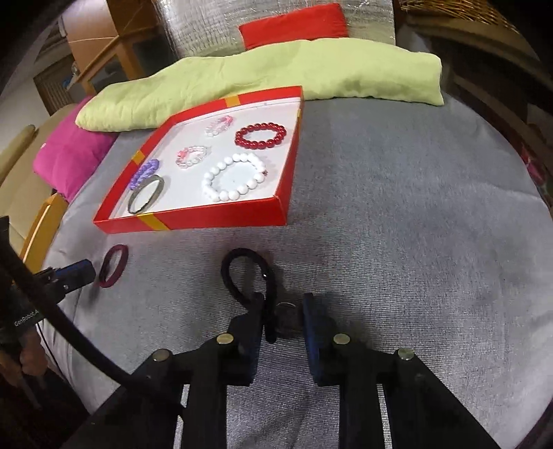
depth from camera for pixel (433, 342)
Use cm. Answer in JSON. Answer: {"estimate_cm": 9.5}
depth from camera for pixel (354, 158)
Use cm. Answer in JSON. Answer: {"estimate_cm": 19.6}
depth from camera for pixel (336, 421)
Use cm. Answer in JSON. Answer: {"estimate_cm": 8.6}
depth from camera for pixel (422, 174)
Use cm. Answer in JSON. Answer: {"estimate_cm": 17.1}
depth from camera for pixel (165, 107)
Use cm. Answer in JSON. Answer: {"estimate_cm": 32.2}
